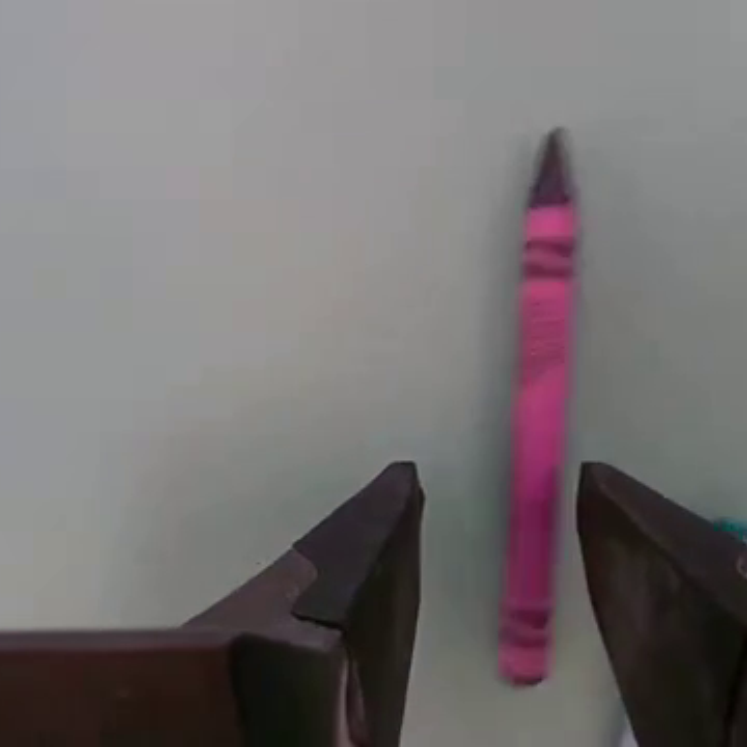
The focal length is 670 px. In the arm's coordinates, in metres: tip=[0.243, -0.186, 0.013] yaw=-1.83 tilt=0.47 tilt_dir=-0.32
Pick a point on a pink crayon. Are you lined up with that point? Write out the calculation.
Pink crayon: pixel (536, 416)
Going straight down, the gripper lands at: (496, 495)
Error right in the picture ≈ 0.006 m
Error up in the picture ≈ 0.013 m
Picture right, in the arm's axes = (cos(yaw), sin(yaw)) = (cos(-1.83), sin(-1.83)) = (-0.256, -0.967)
Picture up, in the arm's axes = (-sin(yaw), cos(yaw)) = (0.967, -0.256)
Move = error right × picture right + error up × picture up = 0.006 × (-0.256, -0.967) + 0.013 × (0.967, -0.256) = (0.011, -0.009) m
Target = tip + move = (0.243, -0.186) + (0.011, -0.009) = (0.254, -0.195) m
Distance to move = √(0.011² + (-0.009)²) = 0.014 m
Lined up (within 0.02 m)? 0.014 < 0.02, so yes
